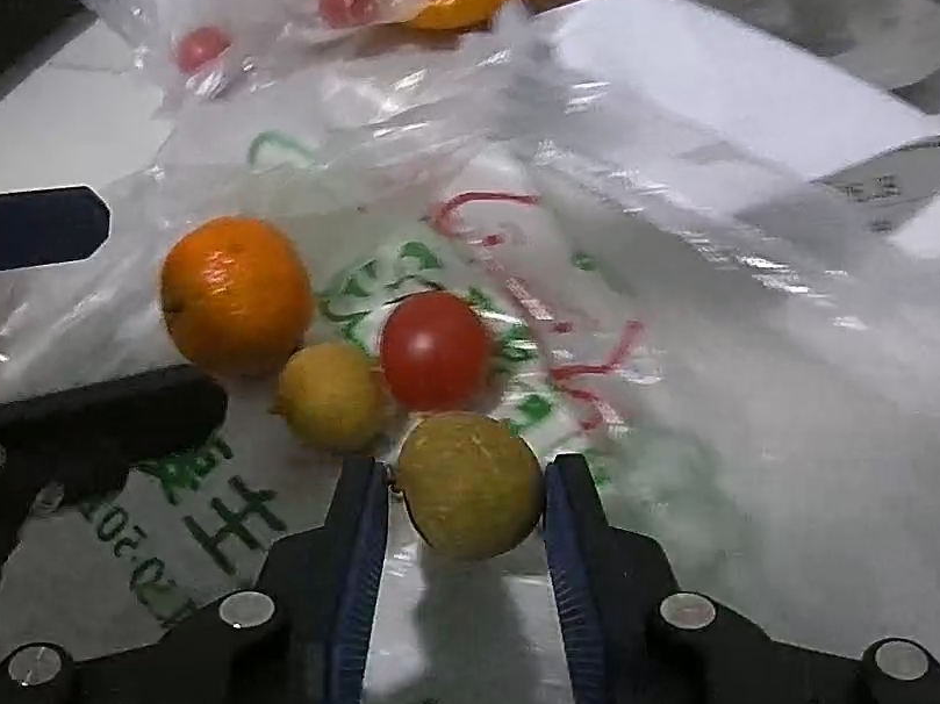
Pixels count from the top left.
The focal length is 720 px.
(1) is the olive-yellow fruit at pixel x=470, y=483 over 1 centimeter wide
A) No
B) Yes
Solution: B
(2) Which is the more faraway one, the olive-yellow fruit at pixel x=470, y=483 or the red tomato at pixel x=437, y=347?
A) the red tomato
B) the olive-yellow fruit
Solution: A
